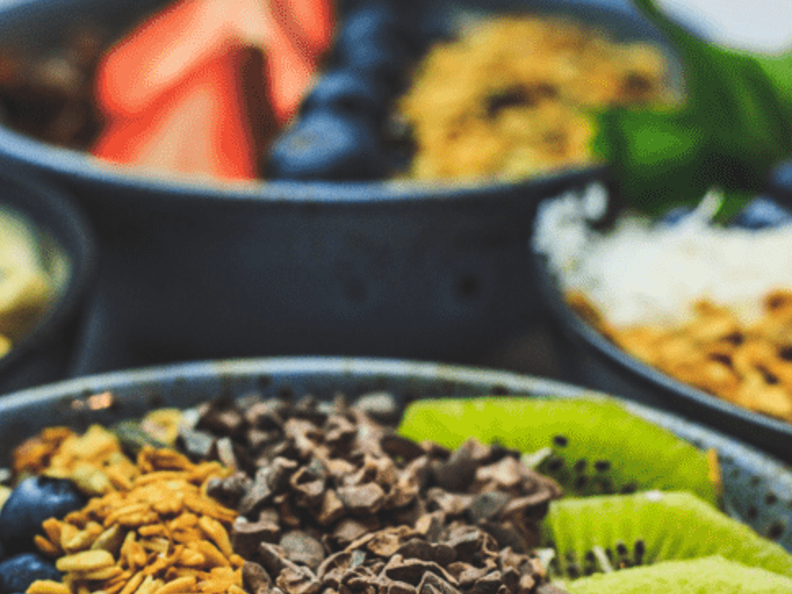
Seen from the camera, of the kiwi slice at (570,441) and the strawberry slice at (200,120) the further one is the strawberry slice.
